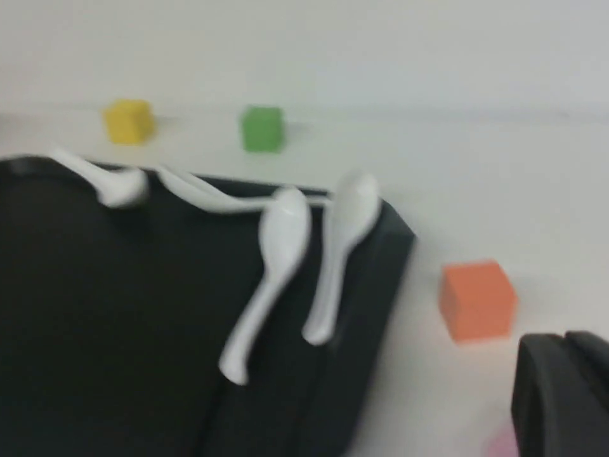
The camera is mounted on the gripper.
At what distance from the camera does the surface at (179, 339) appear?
Somewhere near 0.350 meters.
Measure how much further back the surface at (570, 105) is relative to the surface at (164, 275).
It's 0.150 meters farther away.
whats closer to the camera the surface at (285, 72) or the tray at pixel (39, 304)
I'd say the tray at pixel (39, 304).
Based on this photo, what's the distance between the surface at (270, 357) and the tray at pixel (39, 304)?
I get 0.168 meters.
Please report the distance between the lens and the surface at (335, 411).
0.276 meters from the camera.
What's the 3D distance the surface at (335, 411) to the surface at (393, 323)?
Roughly 0.086 meters in a straight line.
